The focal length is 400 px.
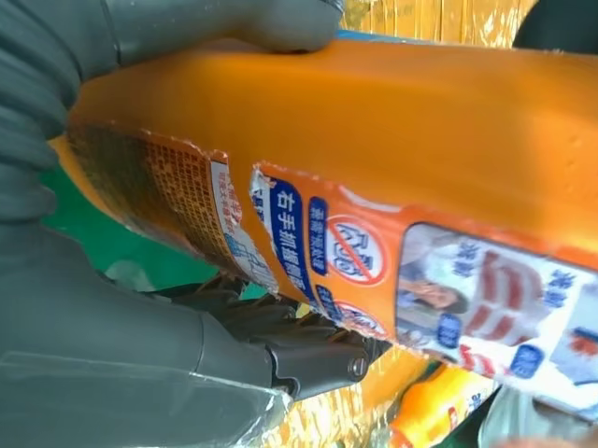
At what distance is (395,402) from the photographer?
55.4 cm

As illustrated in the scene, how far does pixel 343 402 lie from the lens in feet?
1.509

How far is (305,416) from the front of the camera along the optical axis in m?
0.418

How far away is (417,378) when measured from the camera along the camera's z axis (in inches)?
22.46

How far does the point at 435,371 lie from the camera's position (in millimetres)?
588

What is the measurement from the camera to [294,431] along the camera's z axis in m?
0.417
